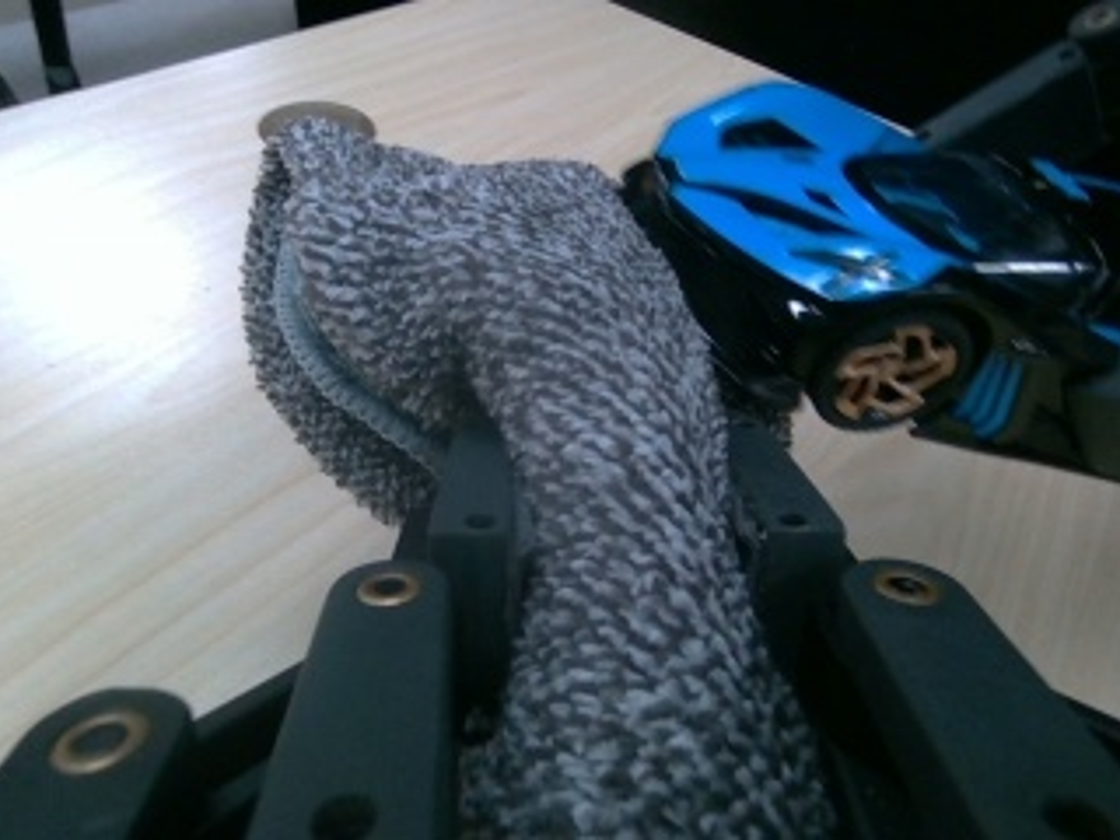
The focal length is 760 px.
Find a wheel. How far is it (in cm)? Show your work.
Location: (890, 372)
Edge pixels: (814, 396), (971, 344)
Apparent span = √((971 - 814)² + (396 - 344)²) = 165 px
True span ≈ 2.2 cm
Distance = focal length × true span / apparent span = 760 × 2.2 / 165 = 10.1 cm
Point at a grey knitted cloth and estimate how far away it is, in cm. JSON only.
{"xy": [456, 285], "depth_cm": 8.7}
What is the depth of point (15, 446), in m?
0.200
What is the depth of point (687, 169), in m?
0.118
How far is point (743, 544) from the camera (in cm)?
6.9
